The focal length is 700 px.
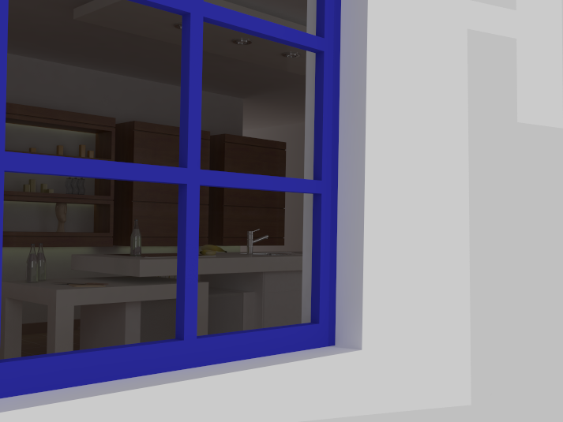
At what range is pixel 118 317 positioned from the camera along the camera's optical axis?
422 centimetres

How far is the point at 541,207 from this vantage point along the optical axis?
224 centimetres

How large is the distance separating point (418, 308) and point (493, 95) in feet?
2.30

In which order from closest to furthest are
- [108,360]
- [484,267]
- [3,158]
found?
[3,158] → [108,360] → [484,267]

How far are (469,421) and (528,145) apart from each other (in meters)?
0.87

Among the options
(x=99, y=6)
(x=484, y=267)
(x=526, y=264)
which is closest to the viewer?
(x=484, y=267)

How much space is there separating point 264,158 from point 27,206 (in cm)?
263

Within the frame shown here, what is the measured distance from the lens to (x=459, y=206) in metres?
1.90

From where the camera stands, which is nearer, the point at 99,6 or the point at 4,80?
the point at 4,80

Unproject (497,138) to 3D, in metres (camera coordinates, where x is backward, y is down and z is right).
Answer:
(-2.04, -0.22, 0.64)

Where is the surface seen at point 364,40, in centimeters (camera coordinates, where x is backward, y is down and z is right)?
(-164, -40, 19)

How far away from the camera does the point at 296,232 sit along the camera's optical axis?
990cm

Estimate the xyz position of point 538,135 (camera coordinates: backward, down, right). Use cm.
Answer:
(-223, -25, 83)

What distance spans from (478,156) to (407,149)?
339mm

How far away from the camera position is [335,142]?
1.68m

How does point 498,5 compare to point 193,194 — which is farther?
point 498,5

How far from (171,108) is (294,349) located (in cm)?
620

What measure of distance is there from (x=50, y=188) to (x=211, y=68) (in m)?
1.84

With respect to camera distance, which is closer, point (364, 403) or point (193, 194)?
point (193, 194)

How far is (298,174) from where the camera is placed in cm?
991

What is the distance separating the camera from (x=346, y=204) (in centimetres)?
166

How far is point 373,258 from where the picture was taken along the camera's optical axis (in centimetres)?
164

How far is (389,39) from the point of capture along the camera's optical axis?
1.69m
